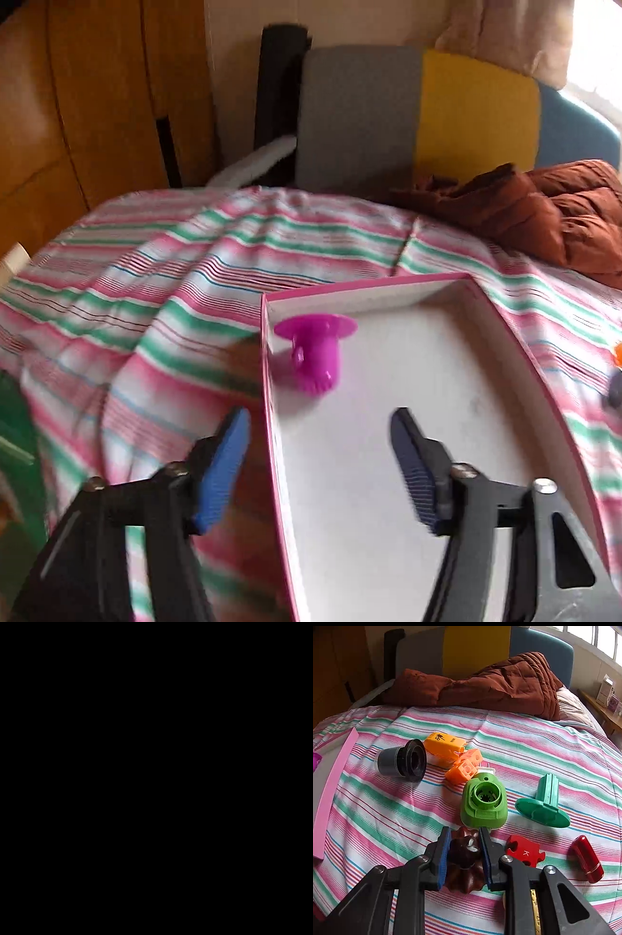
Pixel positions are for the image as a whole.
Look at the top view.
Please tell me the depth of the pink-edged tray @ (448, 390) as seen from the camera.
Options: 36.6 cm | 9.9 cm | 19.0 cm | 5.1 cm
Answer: 19.0 cm
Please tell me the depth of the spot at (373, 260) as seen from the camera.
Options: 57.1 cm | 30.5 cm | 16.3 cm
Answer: 30.5 cm
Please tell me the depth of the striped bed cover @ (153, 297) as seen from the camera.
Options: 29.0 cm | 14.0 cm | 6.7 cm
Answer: 29.0 cm
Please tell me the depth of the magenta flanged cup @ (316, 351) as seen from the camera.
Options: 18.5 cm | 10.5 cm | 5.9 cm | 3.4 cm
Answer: 18.5 cm
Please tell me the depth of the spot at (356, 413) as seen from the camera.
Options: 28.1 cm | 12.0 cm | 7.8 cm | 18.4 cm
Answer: 18.4 cm
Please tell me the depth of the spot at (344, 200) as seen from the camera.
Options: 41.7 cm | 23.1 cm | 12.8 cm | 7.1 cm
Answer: 41.7 cm
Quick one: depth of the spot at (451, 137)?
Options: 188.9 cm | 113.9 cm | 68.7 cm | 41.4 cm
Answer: 68.7 cm
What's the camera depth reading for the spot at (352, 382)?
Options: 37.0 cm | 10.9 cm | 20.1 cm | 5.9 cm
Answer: 20.1 cm
